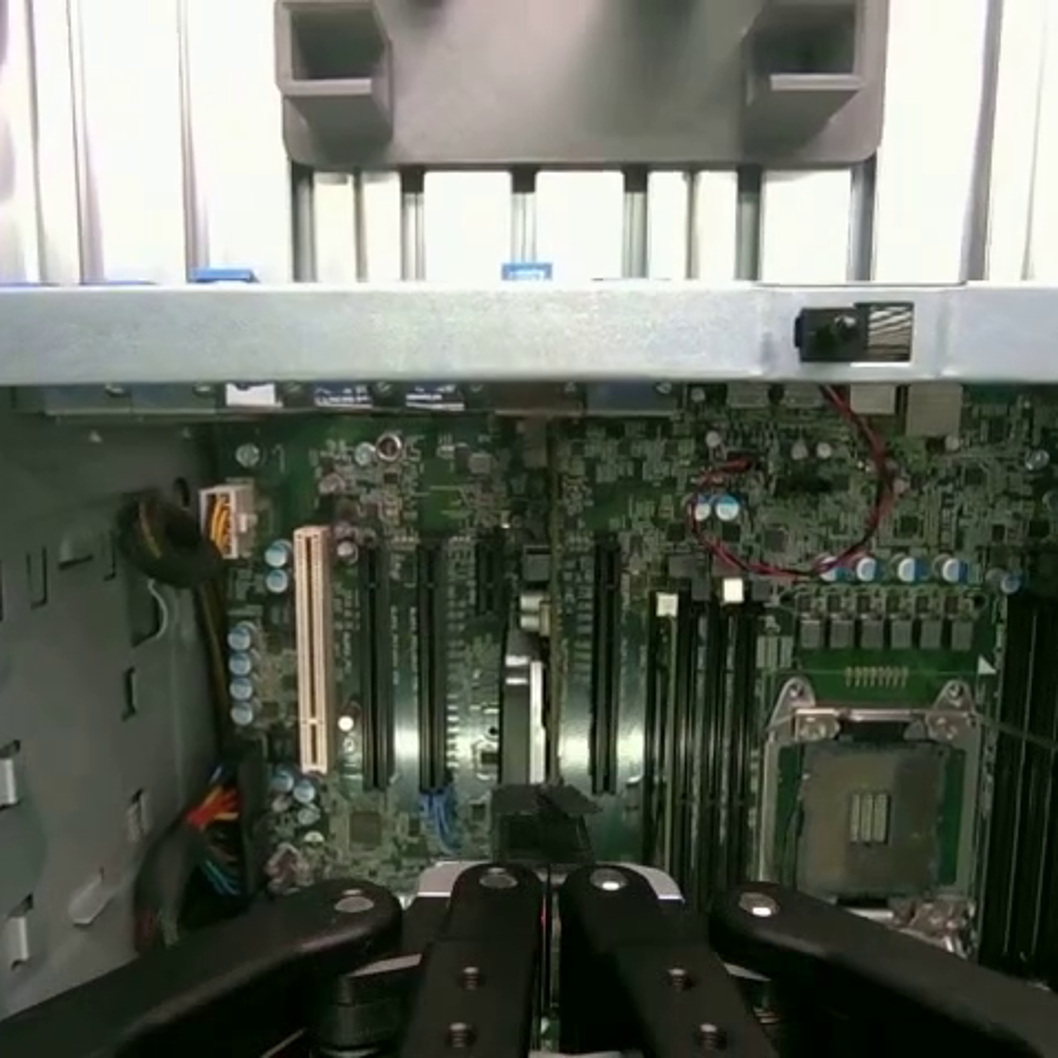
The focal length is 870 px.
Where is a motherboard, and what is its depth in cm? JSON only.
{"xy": [710, 610], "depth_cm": 30.2}
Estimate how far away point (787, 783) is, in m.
0.310
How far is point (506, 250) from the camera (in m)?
0.311
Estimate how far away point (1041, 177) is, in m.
0.299
